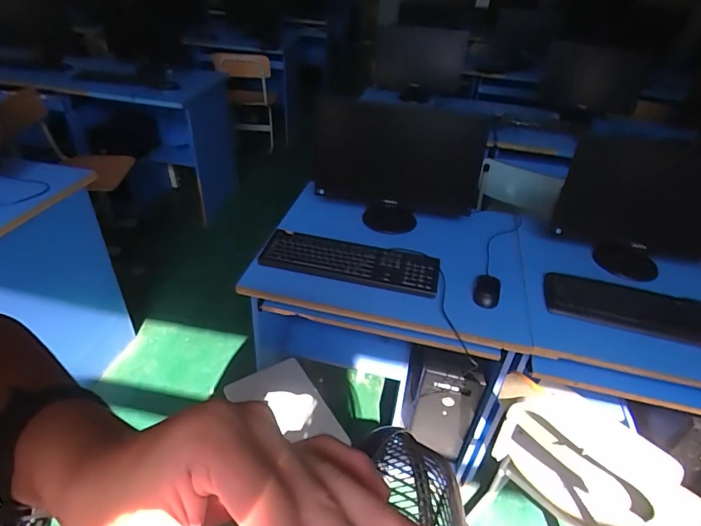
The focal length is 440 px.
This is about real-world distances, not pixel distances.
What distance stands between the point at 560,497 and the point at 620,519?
137 millimetres

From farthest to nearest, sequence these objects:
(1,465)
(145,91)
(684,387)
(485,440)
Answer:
1. (145,91)
2. (485,440)
3. (684,387)
4. (1,465)

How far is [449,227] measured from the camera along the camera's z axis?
1382 mm

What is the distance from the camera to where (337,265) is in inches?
45.62

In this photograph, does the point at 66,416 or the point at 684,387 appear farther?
the point at 684,387

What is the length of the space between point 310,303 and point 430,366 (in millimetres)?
425

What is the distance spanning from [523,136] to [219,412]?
7.974ft

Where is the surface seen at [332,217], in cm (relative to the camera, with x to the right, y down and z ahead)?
(-5.8, -14.5, 138.7)

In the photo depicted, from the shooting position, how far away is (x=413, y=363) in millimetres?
1524

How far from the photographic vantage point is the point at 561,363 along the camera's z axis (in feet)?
3.340

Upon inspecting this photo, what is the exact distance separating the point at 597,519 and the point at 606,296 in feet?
1.790

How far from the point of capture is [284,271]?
1135mm

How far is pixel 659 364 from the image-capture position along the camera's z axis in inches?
38.28

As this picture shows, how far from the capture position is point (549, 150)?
2203mm

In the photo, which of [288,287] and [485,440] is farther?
[485,440]

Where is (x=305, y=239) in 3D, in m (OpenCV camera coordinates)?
(-0.127, -0.068, 1.239)

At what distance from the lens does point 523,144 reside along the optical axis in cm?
225.4

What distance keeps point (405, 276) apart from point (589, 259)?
0.646 m

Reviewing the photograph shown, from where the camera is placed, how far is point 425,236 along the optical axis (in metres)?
1.339

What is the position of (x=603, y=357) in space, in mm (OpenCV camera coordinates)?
(581, 217, 999)

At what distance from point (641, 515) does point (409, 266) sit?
0.692 m

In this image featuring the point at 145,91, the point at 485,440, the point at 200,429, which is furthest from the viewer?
the point at 145,91

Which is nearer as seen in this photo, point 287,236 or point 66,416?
point 66,416
